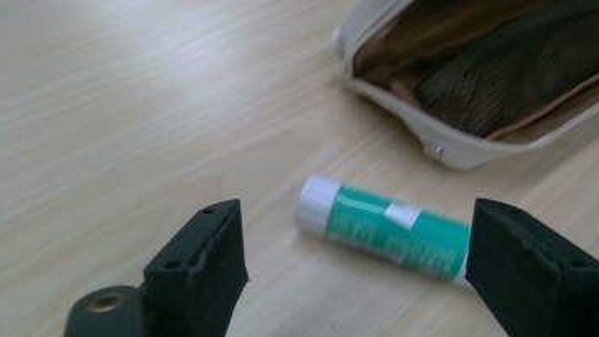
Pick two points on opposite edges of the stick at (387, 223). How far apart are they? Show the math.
Real size ≈ 2.4 cm
Endpoints: (377, 256), (395, 202)
Size in the image = √((395 - 377)² + (256 - 202)²) = 57 px
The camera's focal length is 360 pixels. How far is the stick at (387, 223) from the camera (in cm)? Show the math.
Depth = focal length · real size / size in the image = 360 · 2.4 / 57 = 15.2 cm
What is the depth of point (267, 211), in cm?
17.9
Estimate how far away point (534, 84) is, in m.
0.212
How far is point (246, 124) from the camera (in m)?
0.209
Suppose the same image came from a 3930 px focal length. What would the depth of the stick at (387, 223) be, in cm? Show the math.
Depth = focal length · real size / size in the image = 3930 · 2.4 / 57 = 165.5 cm
